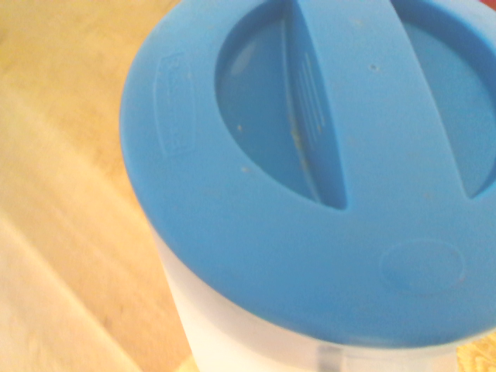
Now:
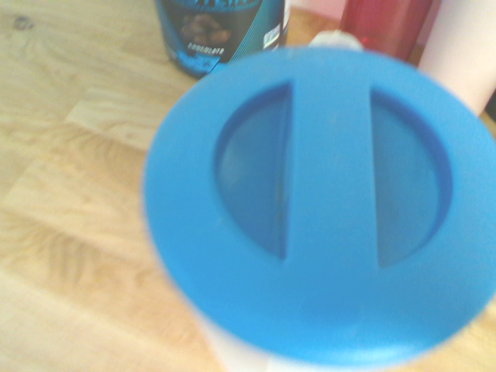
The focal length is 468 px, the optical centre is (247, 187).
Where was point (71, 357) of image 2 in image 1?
[133, 248]
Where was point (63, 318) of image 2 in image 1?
[135, 220]
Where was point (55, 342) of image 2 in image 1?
[125, 234]
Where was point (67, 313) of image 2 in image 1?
[139, 217]
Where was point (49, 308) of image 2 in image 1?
[127, 209]
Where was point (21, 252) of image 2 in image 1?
[119, 164]
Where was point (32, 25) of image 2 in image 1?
out of view
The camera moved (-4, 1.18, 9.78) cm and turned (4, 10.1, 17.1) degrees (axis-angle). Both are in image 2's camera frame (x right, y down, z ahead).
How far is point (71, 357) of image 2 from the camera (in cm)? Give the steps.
Match in image 1: (133, 248)
Lens distortion: small
Without the rotation = (133, 248) rotated by (-4, -10.1, -17.1) degrees = (70, 332)
Shift in y = 332 - 357 = -25 px
Pixels from centre = 332 - 187 = 145 px
Depth = (focal length * move down - pixels from centre * move ahead) / shift = (468 * 1.18 - 145 * 9.78) / (-25) = (552.24 - 1418.1) / (-25) = -865.86 / (-25) = 34.6 cm
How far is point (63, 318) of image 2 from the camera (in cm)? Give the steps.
Match in image 1: (135, 220)
Lens distortion: small
Without the rotation = (135, 220) rotated by (-4, -10.1, -17.1) degrees = (64, 302)
Shift in y = 302 - 318 = -16 px
Pixels from centre = 302 - 187 = 115 px
Depth = (focal length * move down - pixels from centre * move ahead) / shift = (468 * 1.18 - 115 * 9.78) / (-16) = (552.24 - 1124.7) / (-16) = -572.46 / (-16) = 35.8 cm
